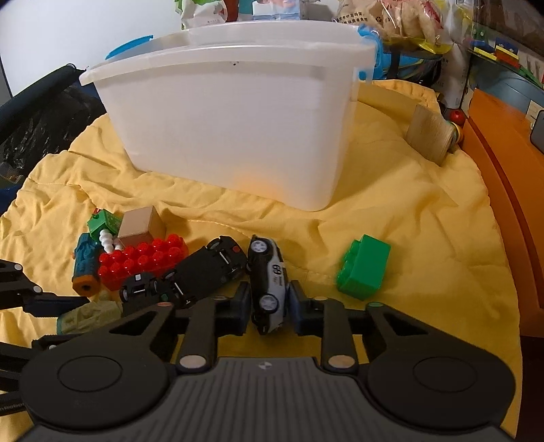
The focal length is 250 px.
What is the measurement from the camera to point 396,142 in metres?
0.269

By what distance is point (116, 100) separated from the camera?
18.9 cm

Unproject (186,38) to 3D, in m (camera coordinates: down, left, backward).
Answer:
(-0.264, 0.114, -0.266)

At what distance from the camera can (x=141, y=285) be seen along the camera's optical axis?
0.519 feet

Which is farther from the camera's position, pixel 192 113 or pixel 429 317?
pixel 192 113

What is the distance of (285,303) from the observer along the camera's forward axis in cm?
12.8

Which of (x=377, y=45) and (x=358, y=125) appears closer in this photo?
(x=377, y=45)

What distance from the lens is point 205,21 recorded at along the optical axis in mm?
409

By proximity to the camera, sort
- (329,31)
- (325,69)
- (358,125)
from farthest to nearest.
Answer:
(358,125)
(329,31)
(325,69)

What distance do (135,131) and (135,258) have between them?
13.4 cm

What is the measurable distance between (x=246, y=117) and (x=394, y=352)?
159 millimetres

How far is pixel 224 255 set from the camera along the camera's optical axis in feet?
0.566

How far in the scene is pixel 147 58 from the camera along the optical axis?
0.433ft

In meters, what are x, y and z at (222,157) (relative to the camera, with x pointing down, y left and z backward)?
(-0.058, 0.038, -0.203)

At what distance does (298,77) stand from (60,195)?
314mm

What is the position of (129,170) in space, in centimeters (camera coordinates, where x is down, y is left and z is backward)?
(-6.7, 16.3, -26.0)

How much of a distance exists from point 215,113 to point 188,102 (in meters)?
0.024

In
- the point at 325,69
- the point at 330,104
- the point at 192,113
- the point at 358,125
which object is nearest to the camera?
the point at 325,69

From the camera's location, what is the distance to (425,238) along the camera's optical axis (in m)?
0.169

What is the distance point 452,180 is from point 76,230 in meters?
0.411

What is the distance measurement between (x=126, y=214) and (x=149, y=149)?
8.1cm

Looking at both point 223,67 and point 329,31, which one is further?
point 329,31

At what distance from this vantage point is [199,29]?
25.5 centimetres
